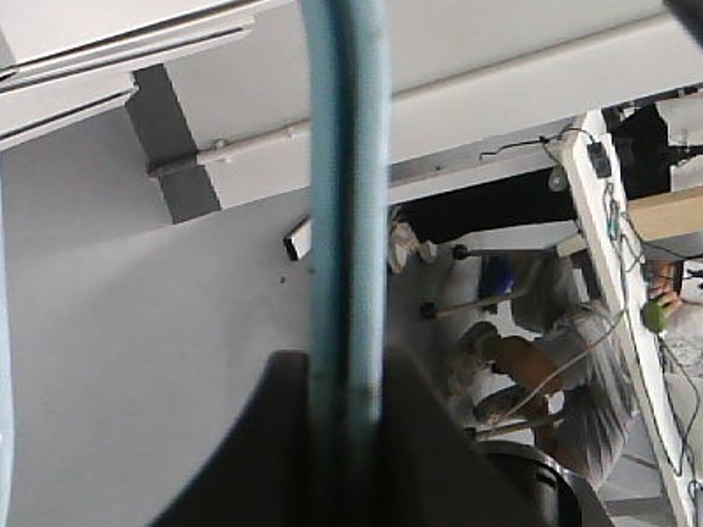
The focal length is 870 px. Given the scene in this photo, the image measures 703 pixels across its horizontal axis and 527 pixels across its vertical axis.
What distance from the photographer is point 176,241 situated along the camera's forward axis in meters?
1.688

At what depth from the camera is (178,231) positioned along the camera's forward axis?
1693 millimetres

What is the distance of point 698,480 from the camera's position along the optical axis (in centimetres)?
215.3

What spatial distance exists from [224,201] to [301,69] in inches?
12.24

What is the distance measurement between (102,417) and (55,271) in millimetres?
251

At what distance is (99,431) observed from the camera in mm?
1436

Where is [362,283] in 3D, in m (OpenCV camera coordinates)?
(0.001, 0.002, 0.100)

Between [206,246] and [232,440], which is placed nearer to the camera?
[232,440]

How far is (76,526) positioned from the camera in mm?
1367

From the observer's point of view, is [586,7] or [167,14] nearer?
[167,14]

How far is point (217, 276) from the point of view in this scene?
1.785 m

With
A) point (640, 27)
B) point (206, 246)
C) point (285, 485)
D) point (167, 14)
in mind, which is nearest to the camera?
point (285, 485)

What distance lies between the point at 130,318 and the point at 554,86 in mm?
819

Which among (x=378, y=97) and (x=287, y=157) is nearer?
(x=378, y=97)

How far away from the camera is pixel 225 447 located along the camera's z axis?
93mm

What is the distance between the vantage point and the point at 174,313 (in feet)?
5.409

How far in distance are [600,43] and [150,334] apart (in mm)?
911

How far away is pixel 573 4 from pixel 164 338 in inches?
36.09

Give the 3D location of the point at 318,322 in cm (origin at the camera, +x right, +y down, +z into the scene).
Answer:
(-0.4, 0.7, 10.4)

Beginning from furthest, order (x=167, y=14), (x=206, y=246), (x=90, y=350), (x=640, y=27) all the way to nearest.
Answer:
(x=206, y=246) → (x=90, y=350) → (x=640, y=27) → (x=167, y=14)

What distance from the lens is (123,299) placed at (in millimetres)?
1529

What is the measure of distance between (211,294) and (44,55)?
131.0 centimetres

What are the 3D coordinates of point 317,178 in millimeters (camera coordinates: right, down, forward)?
(-4, -10, 102)
